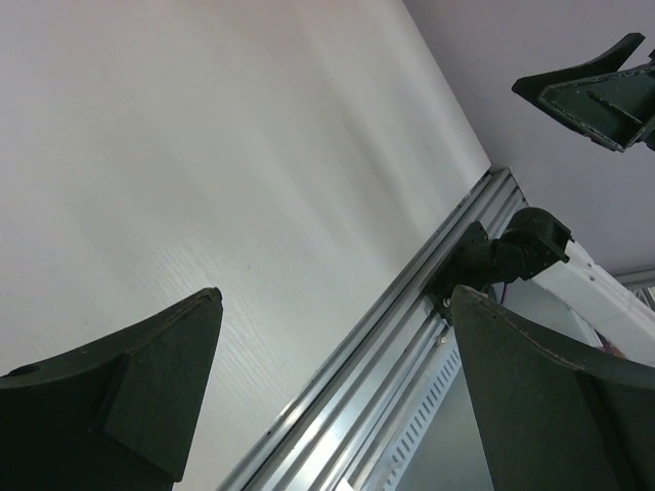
Input: Which is further off, point (x=28, y=473) or point (x=336, y=36)?
Output: I'd go with point (x=336, y=36).
Input: Which is further off, point (x=342, y=399) or point (x=364, y=18)?
Output: I'd go with point (x=364, y=18).
Input: Which is further off, point (x=205, y=248) or point (x=346, y=237)?
Output: I'd go with point (x=346, y=237).
Input: What is the depth value of point (x=132, y=118) (centimeters)?
Output: It's about 34.9 centimeters away.
Input: Straight-line distance, point (x=132, y=118) to point (x=346, y=237) (centimeters)?
Output: The distance is about 25.3 centimeters.
Input: Checking: how far is point (x=364, y=18) from point (x=342, y=399) (centimeters)?
Output: I get 55.6 centimeters.
Input: How far are point (x=205, y=248) and point (x=28, y=473) from each other (centimeters)?
Output: It's about 30.9 centimeters.
